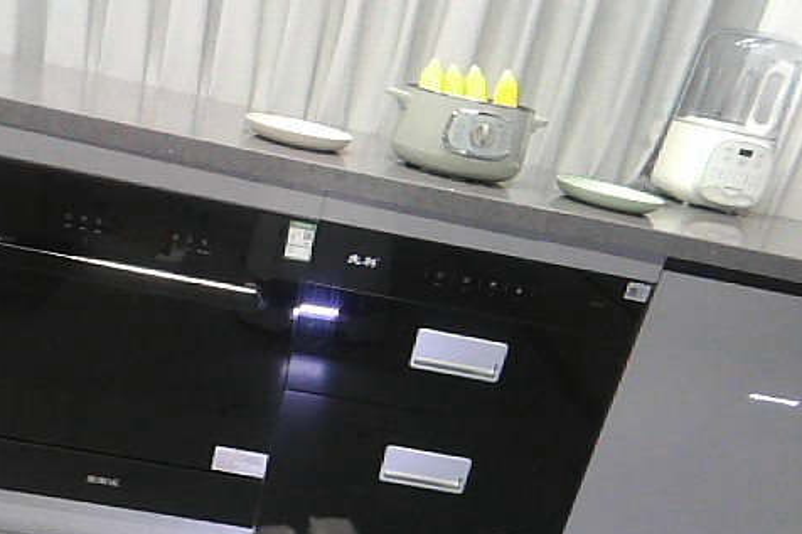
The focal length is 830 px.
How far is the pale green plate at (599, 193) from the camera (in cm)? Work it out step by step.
Physical size: about 18.0 cm
Opposite edges: (558, 184), (660, 207)
Size in the image = sqrt((660 - 558)^2 + (207 - 184)^2) = 105 px
Depth = focal length * physical size / size in the image = 830 * 18.0 / 105 = 142.3 cm
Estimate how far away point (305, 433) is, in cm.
153.2
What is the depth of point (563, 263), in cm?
140.9
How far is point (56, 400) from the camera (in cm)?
148.4
